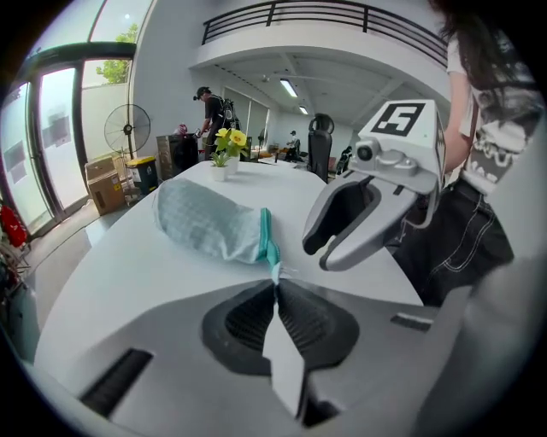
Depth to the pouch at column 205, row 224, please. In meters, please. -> Looks like 0.157 m.
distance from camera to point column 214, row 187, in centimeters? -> It's about 34.2 cm away.
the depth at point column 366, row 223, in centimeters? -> About 9.3 cm from the camera.
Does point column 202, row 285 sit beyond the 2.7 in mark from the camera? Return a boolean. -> True
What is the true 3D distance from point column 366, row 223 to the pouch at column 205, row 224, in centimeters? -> About 17.8 cm.
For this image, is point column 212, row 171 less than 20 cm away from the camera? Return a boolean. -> False
